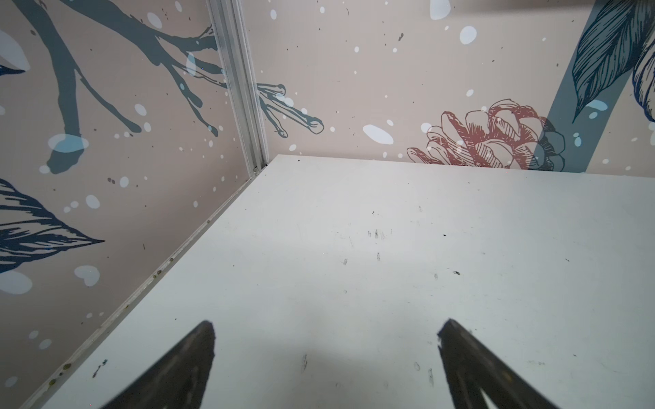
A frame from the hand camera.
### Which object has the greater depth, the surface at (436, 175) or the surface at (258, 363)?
the surface at (436, 175)

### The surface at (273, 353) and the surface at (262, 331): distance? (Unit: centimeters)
2.2 centimetres

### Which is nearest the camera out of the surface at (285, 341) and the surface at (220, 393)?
the surface at (220, 393)

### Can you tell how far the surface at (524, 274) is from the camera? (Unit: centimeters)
24.4 centimetres

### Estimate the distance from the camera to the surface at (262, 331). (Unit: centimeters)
21.0 centimetres

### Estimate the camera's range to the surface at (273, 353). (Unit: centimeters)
19.5 centimetres

